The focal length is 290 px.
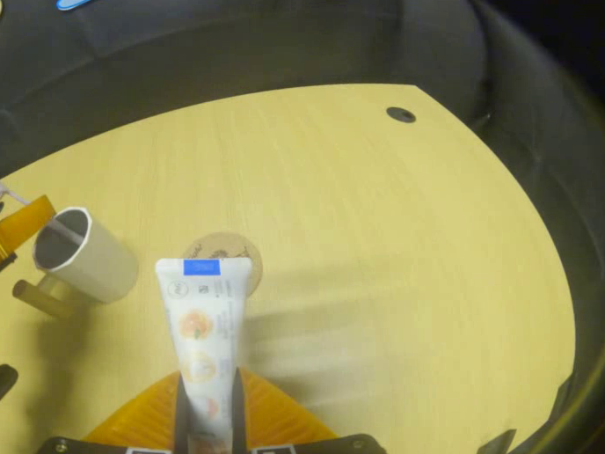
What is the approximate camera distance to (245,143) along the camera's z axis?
40.9cm

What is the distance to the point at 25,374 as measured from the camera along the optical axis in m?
0.17

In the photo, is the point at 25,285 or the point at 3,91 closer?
the point at 25,285

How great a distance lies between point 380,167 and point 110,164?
43.9cm

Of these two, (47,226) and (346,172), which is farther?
(346,172)

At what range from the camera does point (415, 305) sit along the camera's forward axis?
0.26m

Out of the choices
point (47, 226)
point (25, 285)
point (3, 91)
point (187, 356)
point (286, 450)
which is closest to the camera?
point (286, 450)

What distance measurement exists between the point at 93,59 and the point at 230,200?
1.403ft

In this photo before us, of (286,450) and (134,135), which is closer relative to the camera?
(286,450)

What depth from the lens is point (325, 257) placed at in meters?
0.29

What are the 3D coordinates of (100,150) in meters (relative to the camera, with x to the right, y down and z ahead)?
(-0.378, -0.191, 0.434)

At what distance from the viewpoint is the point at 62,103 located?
0.37 m

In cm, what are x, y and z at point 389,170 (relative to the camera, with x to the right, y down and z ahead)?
(12.5, -8.8, 37.1)

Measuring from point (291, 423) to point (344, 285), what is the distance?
0.640 ft

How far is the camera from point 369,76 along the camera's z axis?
531 mm

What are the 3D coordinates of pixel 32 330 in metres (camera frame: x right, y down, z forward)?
(-0.333, 0.147, 0.211)

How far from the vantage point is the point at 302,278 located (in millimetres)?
277

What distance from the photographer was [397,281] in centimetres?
27.6

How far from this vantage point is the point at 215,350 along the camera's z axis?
4.09 inches

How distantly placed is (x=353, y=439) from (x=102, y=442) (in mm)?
86

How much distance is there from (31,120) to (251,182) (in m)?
0.54

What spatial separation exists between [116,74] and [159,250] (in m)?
0.42

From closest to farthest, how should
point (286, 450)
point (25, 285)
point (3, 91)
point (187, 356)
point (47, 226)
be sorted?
point (286, 450) → point (187, 356) → point (25, 285) → point (47, 226) → point (3, 91)
